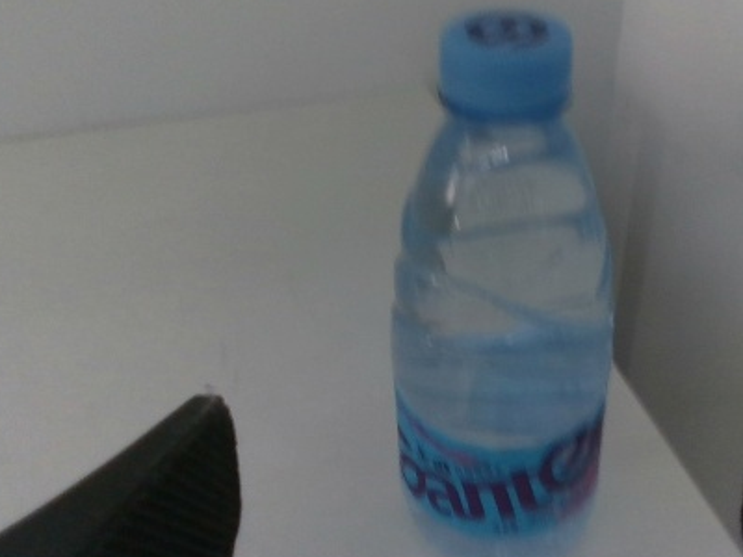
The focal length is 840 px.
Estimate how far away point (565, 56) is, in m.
0.184
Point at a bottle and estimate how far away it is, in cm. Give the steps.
Position in the image: (474, 466)
Edge pixels: (396, 289), (610, 289)
Size in the image = 610 - 396 = 214 px
Actual size ≈ 5.6 cm
Depth = focal length · actual size / size in the image = 840 · 5.6 / 214 = 22.0 cm
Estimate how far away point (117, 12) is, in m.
0.495
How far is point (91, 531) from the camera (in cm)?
8.1
